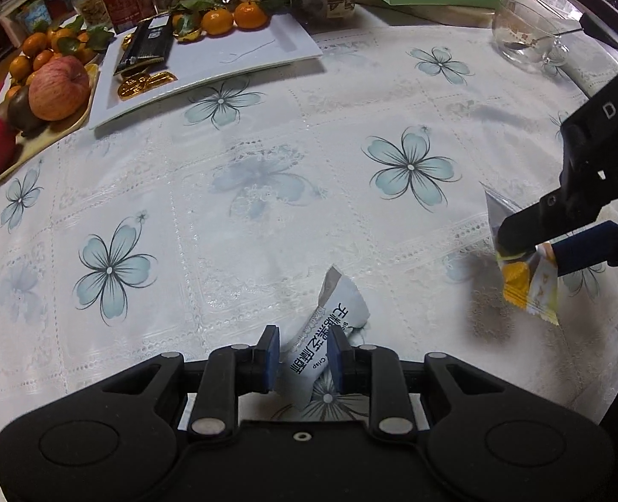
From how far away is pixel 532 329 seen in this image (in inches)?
7.45

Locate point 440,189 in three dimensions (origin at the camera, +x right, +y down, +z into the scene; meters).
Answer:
(0.103, -0.049, 0.232)

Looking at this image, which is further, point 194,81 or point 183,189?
point 194,81

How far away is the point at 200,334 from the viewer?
0.19 metres

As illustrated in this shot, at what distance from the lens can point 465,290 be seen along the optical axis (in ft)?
0.66

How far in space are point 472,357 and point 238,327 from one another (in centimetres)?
15.6

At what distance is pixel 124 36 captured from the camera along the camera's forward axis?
318 mm

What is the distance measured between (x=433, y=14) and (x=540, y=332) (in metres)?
0.43

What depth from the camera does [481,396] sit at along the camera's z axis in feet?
0.21

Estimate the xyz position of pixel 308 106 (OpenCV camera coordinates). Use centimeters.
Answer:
(0.0, -13.0, 26.5)

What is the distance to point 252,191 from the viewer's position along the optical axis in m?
0.23

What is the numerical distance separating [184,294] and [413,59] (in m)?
0.34

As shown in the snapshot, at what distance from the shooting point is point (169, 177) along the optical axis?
23.7 cm

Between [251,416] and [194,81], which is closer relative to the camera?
[251,416]

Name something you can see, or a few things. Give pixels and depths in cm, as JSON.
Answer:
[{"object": "apple", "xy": [58, 87], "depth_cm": 22.3}, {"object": "black packet", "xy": [146, 44], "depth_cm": 28.5}, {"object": "white rectangular plate", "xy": [257, 49], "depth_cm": 29.9}, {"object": "pastry packet", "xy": [529, 286], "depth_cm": 12.0}, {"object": "flowered tablecloth", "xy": [257, 185], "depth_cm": 23.3}, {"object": "spoon", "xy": [516, 45], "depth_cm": 31.3}]

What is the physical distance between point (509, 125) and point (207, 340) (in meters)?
0.34

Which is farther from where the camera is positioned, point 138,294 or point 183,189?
point 183,189

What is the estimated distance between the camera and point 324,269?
0.21 m
